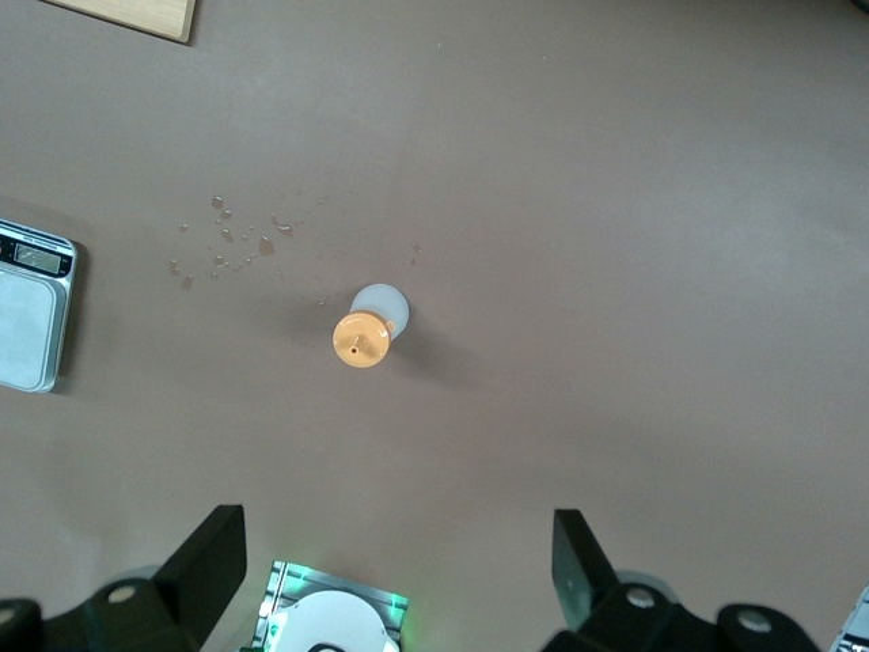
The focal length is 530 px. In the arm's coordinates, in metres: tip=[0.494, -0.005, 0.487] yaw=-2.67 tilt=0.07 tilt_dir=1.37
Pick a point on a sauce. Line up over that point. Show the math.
Sauce: pixel (367, 330)
Spot straight below the gripper: (442, 308)
Gap right in the picture ≈ -0.065 m
Gap up in the picture ≈ 0.002 m
Picture right, in the arm's axes = (cos(yaw), sin(yaw)) = (cos(-2.67), sin(-2.67)) = (-0.891, -0.454)
Picture up, in the arm's axes = (-sin(yaw), cos(yaw)) = (0.454, -0.891)
Move = gap right · picture right + gap up · picture up = -0.065 · (-0.891, -0.454) + 0.002 · (0.454, -0.891) = (0.059, 0.028) m
New position = tip + move = (0.494, -0.005) + (0.059, 0.028) = (0.553, 0.023) m
Distance to move = √(0.059² + 0.028²) = 0.065 m
Lined up before moving (within 0.02 m)? 0.065 ≥ 0.02, so no
